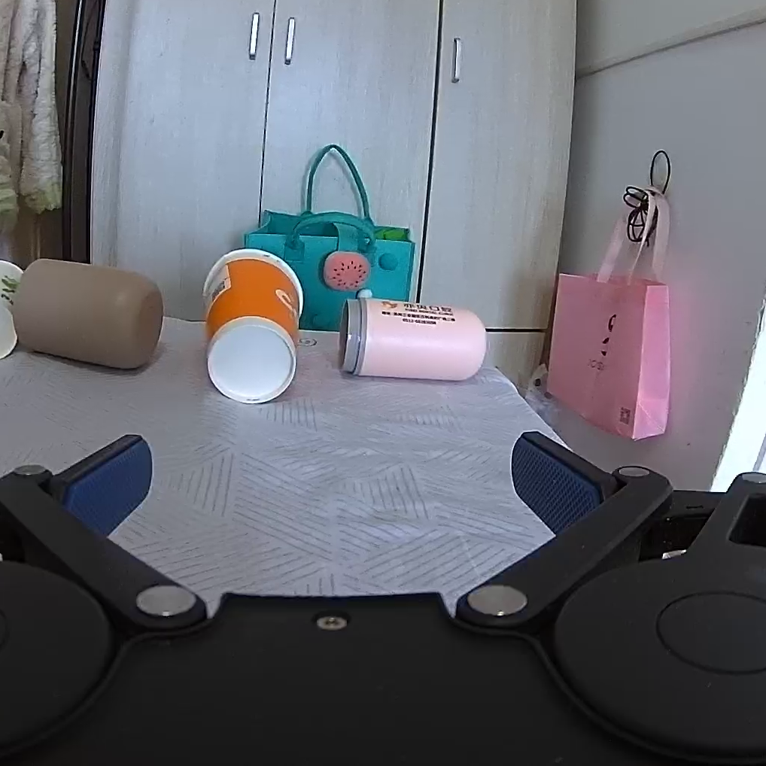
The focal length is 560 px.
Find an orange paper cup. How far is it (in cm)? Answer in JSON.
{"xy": [253, 292], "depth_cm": 40.0}
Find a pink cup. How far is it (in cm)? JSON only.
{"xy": [396, 339], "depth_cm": 41.8}
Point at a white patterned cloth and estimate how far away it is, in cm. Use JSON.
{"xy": [350, 485], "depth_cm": 28.4}
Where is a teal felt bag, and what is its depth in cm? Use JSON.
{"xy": [308, 238], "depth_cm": 93.3}
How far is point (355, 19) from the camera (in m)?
1.025
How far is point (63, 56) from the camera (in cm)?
102.3
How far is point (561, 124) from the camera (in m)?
1.148
